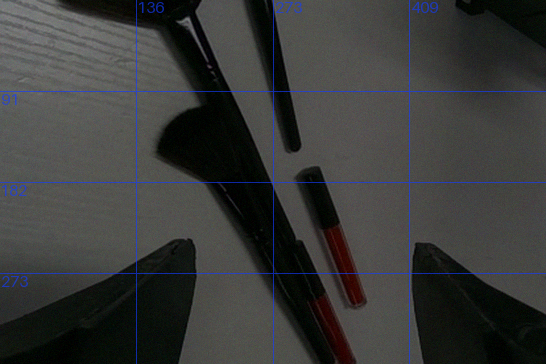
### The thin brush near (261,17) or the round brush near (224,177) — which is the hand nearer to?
The round brush

